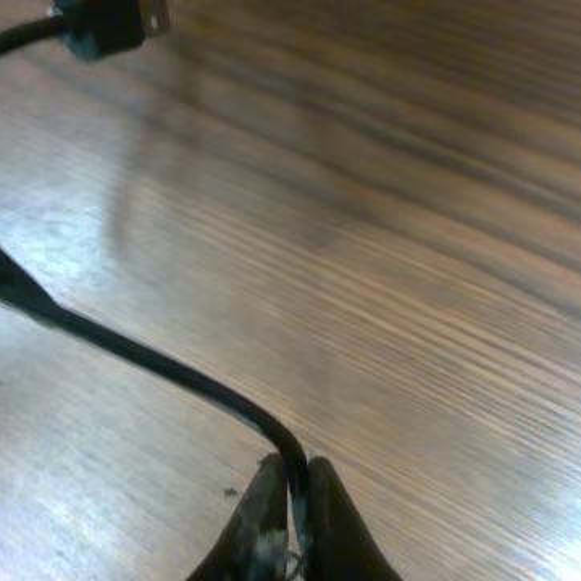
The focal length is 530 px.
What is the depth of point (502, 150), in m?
0.12
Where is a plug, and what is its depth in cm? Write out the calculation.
Position in the image: (112, 26)
Opposite edges: (70, 30), (167, 30)
Span in the image = 167 - 70 = 97 px
Real span ≈ 2.6 cm
Depth = focal length · real span / span in the image = 530 · 2.6 / 97 = 14.2 cm
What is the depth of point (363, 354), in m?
0.14
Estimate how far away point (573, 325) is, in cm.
12.0
